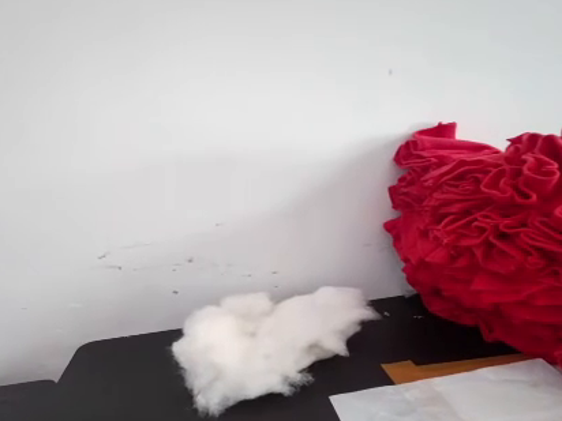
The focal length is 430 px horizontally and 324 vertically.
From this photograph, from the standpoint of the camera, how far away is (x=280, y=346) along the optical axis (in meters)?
0.522

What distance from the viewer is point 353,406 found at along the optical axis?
1.557ft

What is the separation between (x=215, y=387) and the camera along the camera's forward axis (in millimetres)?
495

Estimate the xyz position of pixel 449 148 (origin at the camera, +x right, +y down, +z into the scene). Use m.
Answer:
(0.232, -0.108, 0.657)

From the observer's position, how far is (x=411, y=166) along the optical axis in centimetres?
67.5

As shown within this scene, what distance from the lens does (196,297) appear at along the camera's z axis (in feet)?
2.409

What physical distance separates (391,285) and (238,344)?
0.356 m

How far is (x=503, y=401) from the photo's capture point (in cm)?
46.2

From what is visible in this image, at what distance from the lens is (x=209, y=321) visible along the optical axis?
545 mm

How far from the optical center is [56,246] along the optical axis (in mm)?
667

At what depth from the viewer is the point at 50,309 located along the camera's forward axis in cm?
67.6

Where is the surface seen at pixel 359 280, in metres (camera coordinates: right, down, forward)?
(0.137, 0.170, 0.766)

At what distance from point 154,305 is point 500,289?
53.2 cm

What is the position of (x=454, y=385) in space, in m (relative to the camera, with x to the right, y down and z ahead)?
(0.209, 0.282, 0.499)
